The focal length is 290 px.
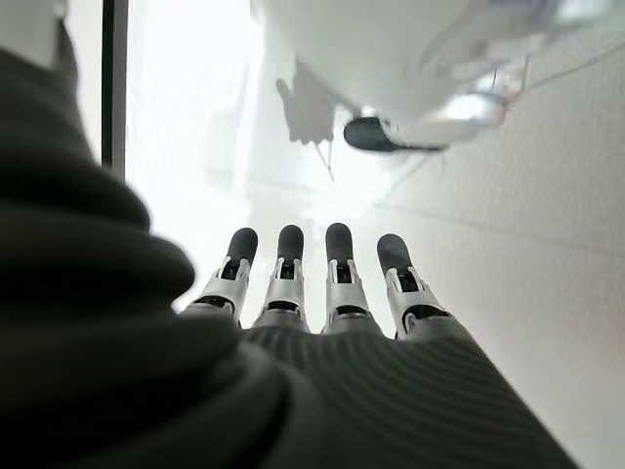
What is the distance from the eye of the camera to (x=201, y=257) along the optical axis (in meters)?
0.635

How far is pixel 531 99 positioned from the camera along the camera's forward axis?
1.549 feet

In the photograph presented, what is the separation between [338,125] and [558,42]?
0.363 m

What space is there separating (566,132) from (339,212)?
0.398 meters

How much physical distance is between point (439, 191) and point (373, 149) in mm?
147

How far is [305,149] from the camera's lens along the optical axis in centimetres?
55.1

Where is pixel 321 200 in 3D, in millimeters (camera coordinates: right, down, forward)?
(69, -73, 573)

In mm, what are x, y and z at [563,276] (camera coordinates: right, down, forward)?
(519, 72, 535)

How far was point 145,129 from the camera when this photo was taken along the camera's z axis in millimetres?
572

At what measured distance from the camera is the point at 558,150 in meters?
0.484

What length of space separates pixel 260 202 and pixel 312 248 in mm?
143

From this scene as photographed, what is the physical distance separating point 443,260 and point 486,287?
0.101m

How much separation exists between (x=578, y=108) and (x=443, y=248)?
0.308 metres

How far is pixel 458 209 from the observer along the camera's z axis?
54.0 cm

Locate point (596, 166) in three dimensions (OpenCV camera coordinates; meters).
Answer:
(0.525, -0.121, 0.477)

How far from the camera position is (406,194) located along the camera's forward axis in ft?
1.798

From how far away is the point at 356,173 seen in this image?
21.68 inches

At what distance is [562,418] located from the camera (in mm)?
615
